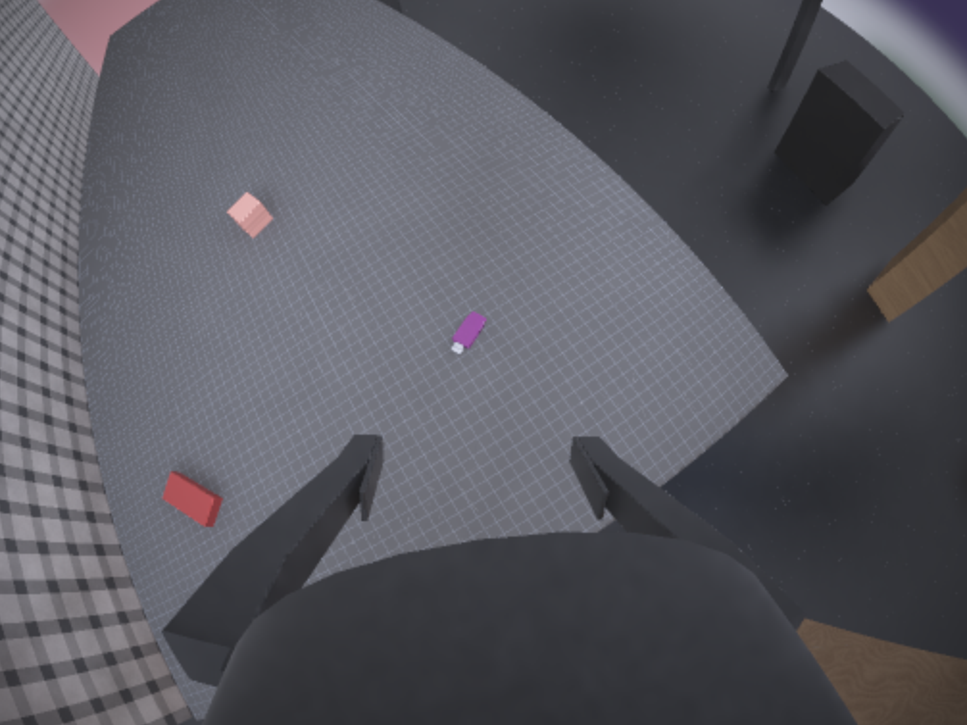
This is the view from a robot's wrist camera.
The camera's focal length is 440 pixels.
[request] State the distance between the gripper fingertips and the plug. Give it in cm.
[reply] 20.0
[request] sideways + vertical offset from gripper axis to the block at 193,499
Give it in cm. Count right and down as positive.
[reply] -22.0, 12.8
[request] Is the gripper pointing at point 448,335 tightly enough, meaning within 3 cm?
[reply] yes
